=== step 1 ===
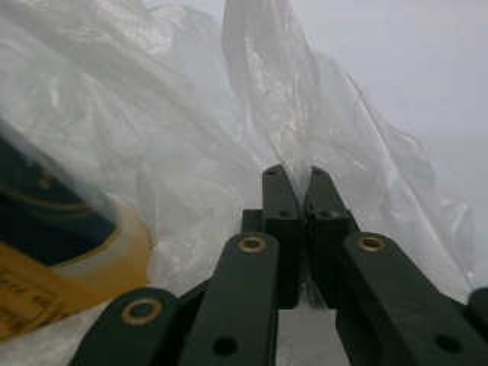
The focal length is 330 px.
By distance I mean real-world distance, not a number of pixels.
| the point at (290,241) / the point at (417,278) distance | 3 centimeters. |
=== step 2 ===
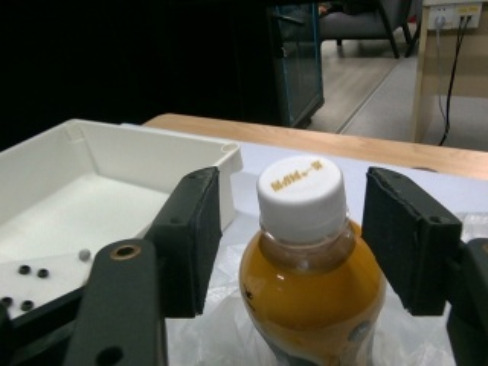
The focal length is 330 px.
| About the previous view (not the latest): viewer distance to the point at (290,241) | 8 centimeters. |
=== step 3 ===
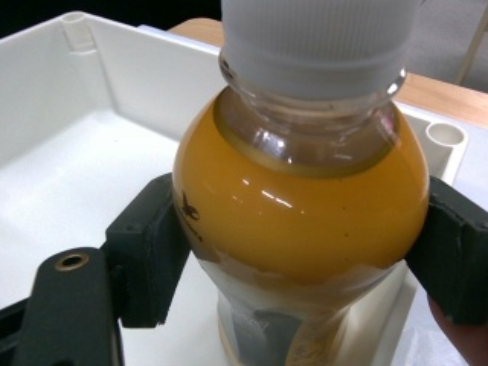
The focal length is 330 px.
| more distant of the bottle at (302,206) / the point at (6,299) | The point at (6,299). |
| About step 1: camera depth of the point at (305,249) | 8 centimeters. |
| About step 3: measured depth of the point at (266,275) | 6 centimeters. |
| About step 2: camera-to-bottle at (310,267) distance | 11 centimeters. |
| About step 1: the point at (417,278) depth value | 6 centimeters. |
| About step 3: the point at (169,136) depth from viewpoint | 28 centimeters. |
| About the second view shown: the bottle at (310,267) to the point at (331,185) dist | 3 centimeters. |
